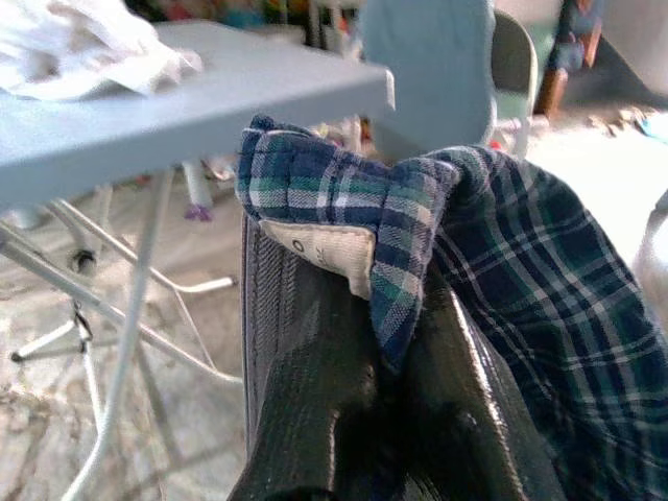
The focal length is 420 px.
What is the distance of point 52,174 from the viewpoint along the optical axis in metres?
0.339

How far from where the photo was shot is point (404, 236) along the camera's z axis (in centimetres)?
6.1

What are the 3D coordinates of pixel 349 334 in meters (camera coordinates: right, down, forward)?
(0.002, 0.012, 0.058)

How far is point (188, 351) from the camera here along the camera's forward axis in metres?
1.085

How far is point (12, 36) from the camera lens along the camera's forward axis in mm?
442

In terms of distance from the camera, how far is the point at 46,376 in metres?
1.023

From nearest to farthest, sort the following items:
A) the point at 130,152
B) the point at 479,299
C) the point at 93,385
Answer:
the point at 479,299 → the point at 130,152 → the point at 93,385

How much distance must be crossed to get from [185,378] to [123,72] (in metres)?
0.771

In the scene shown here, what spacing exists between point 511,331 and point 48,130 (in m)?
0.421

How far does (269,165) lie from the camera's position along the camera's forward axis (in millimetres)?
74

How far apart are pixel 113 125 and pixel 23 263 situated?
1.132 ft

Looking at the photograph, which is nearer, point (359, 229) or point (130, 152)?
point (359, 229)

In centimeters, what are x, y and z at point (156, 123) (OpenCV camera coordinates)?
(-16.1, -11.1, 37.8)

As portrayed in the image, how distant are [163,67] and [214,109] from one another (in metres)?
0.113

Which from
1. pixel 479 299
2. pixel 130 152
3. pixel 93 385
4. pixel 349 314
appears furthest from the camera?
pixel 93 385

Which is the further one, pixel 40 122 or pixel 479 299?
pixel 40 122

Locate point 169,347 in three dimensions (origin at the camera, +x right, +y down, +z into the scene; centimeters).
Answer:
(-30.3, 18.5, 77.3)

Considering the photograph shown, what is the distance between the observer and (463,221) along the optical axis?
0.318ft

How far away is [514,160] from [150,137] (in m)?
0.354

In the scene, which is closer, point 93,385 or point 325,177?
point 325,177

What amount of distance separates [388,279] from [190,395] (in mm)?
1038

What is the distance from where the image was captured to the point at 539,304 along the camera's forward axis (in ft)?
0.353

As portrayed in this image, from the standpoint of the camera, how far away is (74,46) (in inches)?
18.41
